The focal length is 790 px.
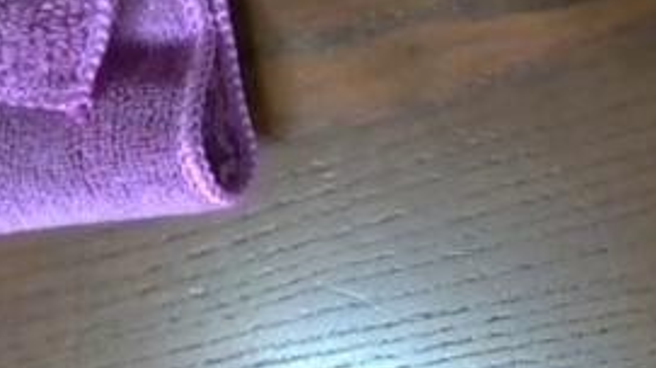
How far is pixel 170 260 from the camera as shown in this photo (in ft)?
0.616

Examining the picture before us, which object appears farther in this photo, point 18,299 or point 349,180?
point 18,299

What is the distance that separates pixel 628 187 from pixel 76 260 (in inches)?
5.00

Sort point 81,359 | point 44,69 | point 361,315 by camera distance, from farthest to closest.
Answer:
1. point 81,359
2. point 361,315
3. point 44,69

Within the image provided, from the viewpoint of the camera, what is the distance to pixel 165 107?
6.04 inches

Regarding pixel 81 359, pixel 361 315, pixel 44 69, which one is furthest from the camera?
pixel 81 359

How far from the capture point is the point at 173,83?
0.156 metres

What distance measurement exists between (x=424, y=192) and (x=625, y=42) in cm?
5.2

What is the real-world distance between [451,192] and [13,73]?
88mm

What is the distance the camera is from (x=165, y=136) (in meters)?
0.151

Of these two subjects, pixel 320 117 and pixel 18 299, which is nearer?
pixel 320 117

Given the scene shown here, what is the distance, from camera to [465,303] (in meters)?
0.172

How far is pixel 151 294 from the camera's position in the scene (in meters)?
0.191

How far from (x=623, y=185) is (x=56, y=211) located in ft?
0.378

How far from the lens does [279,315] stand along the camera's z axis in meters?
0.184

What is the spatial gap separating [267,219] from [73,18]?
56 mm

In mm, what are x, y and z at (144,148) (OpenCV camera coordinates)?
(-33, -6, 153)

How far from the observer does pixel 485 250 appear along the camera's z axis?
16.8 cm

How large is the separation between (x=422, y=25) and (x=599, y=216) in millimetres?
55

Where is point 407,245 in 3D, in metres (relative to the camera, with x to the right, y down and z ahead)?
(0.018, 0.014, 0.172)

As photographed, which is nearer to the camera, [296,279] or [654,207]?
[654,207]

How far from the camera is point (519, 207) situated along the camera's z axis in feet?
0.538

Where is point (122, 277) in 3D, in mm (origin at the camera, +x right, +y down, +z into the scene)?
(-47, 22, 192)
